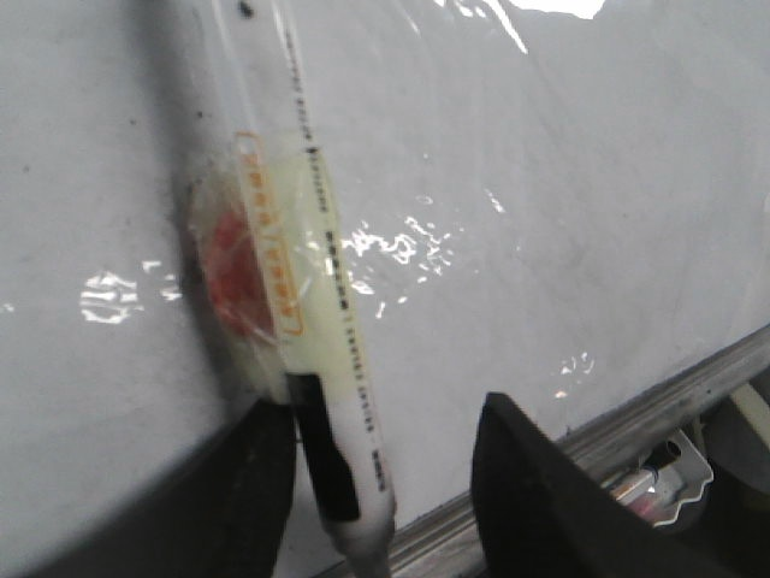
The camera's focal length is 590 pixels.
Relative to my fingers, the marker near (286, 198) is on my left.
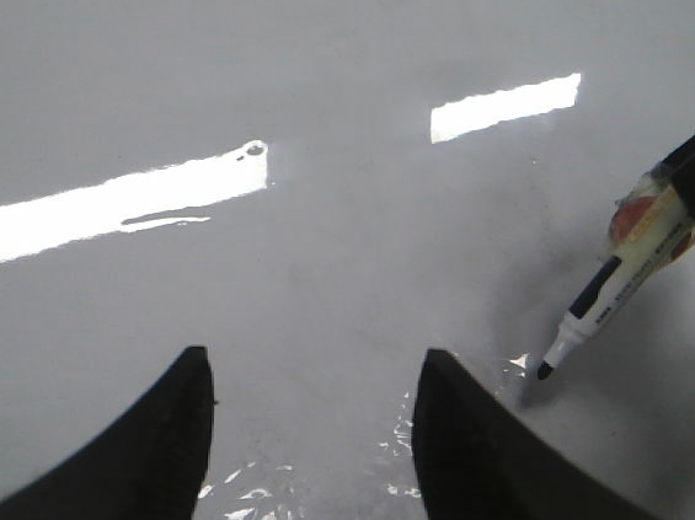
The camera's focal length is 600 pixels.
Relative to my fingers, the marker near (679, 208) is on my right.
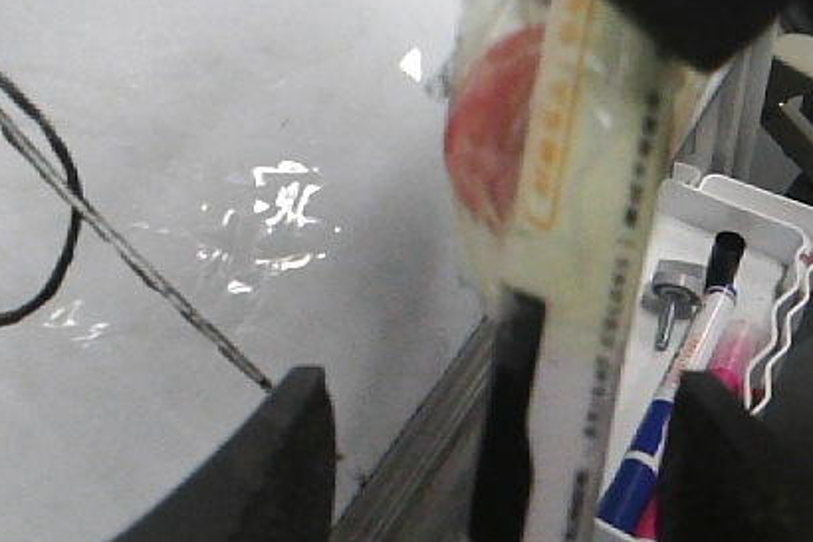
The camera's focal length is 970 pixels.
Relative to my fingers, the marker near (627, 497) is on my right.
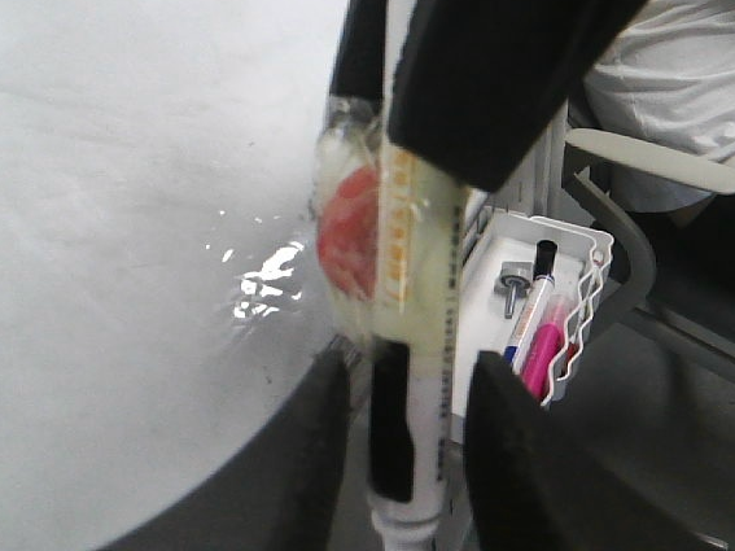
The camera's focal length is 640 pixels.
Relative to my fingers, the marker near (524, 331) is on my right.
